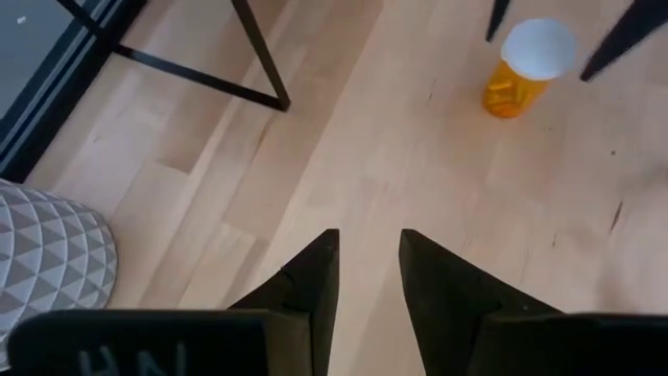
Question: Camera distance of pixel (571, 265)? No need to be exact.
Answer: ~25cm

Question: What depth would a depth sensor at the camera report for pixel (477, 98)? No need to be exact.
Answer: ~30cm

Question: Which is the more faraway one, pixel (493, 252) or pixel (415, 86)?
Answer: pixel (415, 86)

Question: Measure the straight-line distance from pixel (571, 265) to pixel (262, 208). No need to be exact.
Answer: ~24cm

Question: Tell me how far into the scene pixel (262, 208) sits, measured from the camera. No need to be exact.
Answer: ~28cm

